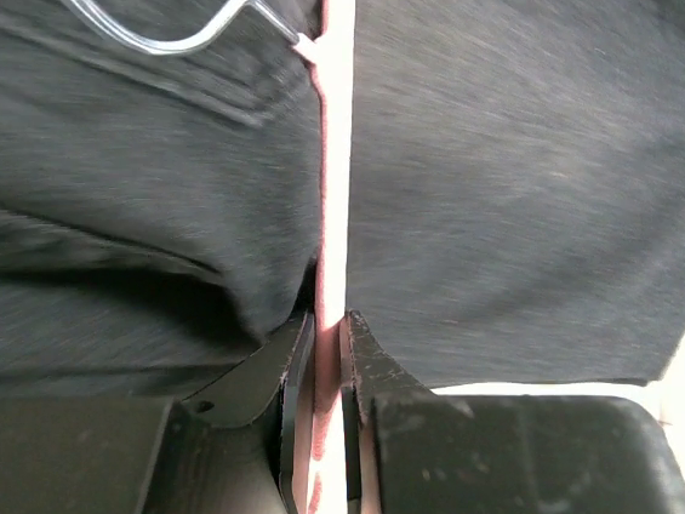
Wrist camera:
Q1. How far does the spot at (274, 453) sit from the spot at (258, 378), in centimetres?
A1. Approximately 3.1cm

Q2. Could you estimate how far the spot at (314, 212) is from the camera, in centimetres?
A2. Approximately 14.3cm

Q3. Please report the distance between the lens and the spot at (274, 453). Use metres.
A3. Approximately 0.058m

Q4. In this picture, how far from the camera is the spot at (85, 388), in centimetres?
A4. Approximately 12.4cm

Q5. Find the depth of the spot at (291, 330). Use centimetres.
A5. Approximately 11.9cm

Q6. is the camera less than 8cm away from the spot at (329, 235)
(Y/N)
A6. N

